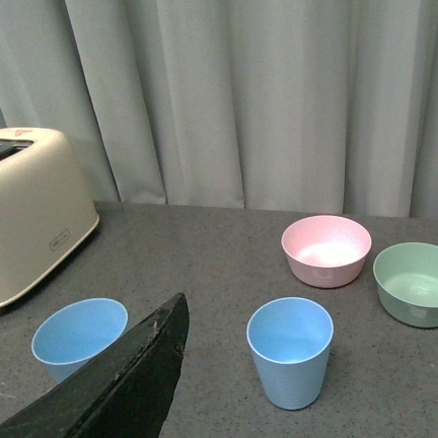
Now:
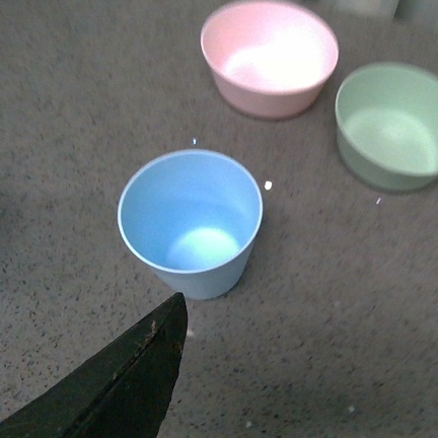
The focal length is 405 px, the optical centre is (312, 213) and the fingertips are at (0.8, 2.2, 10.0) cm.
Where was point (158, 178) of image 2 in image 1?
[265, 317]
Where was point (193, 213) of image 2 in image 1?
[284, 346]
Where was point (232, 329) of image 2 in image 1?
[317, 431]
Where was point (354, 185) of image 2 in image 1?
[396, 326]
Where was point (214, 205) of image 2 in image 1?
[297, 338]
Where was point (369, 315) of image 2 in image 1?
[421, 418]
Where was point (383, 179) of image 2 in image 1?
[417, 321]
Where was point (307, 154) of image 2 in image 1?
[359, 309]
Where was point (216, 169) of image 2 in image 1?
[300, 308]
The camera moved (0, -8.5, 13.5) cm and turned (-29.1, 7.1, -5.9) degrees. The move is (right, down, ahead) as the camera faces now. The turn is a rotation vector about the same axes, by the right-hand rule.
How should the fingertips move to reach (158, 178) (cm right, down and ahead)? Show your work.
In image 1: (265, 317)
Lens distortion: small
Corrected for the turn = (265, 317) rotated by (29.1, -7.1, 5.9) degrees = (212, 98)
Disparity in y = 98 - 178 = -80 px
Pixels from centre = 98 - 213 = -115 px
Depth = (focal length * move down - pixels from centre * move ahead) / disparity = (405 * (-8.5) - (-115) * 13.5) / (-80) = (-3442.5 - (-1552.5)) / (-80) = -1890 / (-80) = 23.6 cm
Right of the camera = (x - centre x) * depth / focal length = (158 - 312) * 23.6 / 405 = -9.0 cm
Down from the camera = (y - centre y) * depth / focal length = (178 - 213) * 23.6 / 405 = -2.0 cm
From the fingertips = (right, down, depth) - fingertips = (-9.0, -2.0, 23.6) - (0.8, 2.2, 10.0) = (-9.8, -4.2, 13.6) cm
Between the fingers? no
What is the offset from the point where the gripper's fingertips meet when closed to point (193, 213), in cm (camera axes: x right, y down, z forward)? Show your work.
In image 1: (284, 346)
Lens distortion: small
Corrected for the turn = (284, 346) rotated by (29.1, -7.1, 5.9) degrees = (231, 129)
Disparity in y = 129 - 213 = -84 px
Pixels from centre = 129 - 213 = -84 px
Depth = (focal length * move down - pixels from centre * move ahead) / disparity = (405 * (-8.5) - (-84) * 13.5) / (-84) = (-3442.5 - (-1134)) / (-84) = -2308.5 / (-84) = 27.5 cm
Right of the camera = (x - centre x) * depth / focal length = (193 - 312) * 27.5 / 405 = -8.1 cm
Down from the camera = (y - centre y) * depth / focal length = (213 - 213) * 27.5 / 405 = 0.0 cm
From the fingertips = (right, down, depth) - fingertips = (-8.1, 0.0, 27.5) - (0.8, 2.2, 10.0) = (-8.9, -2.2, 17.5) cm
Between the fingers? no
